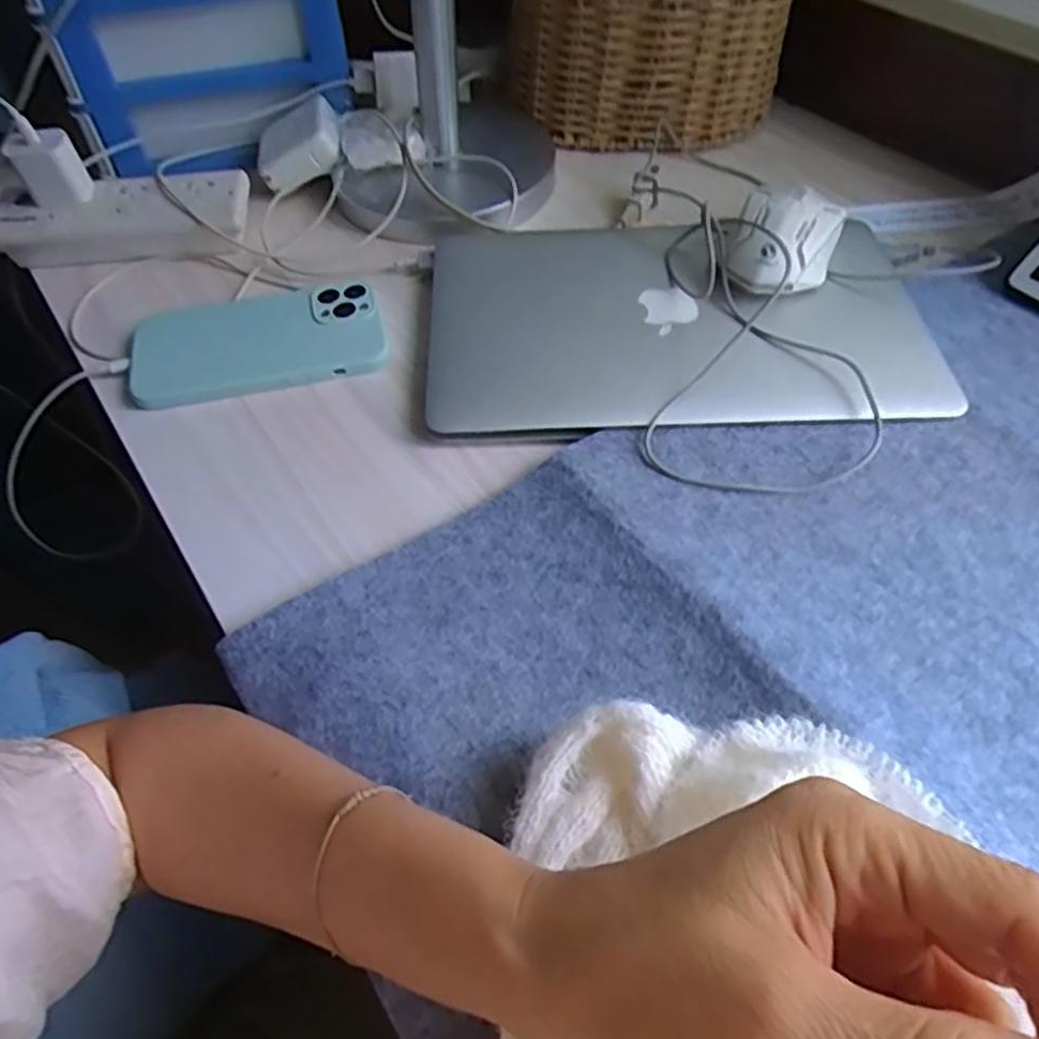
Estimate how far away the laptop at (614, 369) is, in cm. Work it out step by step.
Opposite edges: (423, 376), (943, 355)
Real span across the view ≈ 32.7 cm
Apparent span = √((943 - 423)² + (376 - 355)²) = 520 px
Focal length ≈ 730 px
Depth = focal length · real span / apparent span = 730 · 32.7 / 520 = 45.9 cm
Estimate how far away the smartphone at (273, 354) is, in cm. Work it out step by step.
Opposite edges: (128, 366), (382, 323)
Real span across the view ≈ 17.0 cm
Apparent span = √((382 - 128)² + (366 - 323)²) = 258 px
Depth = focal length · real span / apparent span = 730 · 17.0 / 258 = 48.1 cm
